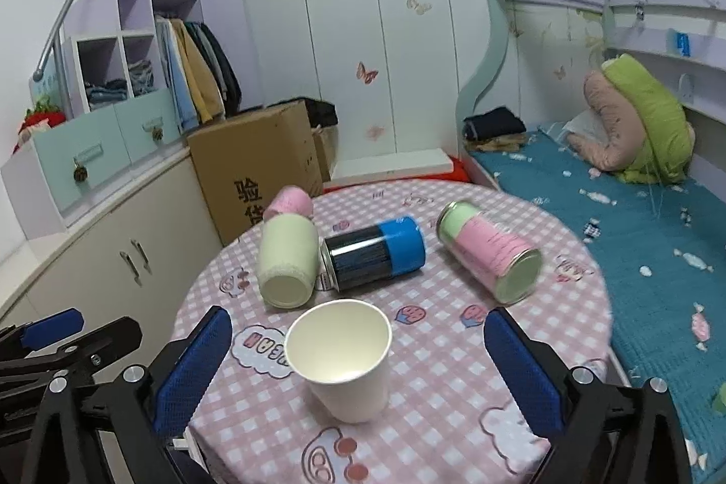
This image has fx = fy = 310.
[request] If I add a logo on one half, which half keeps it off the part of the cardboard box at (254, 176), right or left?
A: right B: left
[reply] A
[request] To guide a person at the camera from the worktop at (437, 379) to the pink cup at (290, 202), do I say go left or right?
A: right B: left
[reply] B
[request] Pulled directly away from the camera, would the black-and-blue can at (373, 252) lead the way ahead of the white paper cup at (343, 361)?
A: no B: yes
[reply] B
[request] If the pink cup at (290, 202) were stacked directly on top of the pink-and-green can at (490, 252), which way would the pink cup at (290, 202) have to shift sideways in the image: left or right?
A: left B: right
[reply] B
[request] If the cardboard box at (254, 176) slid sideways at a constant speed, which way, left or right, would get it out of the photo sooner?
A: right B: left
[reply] B
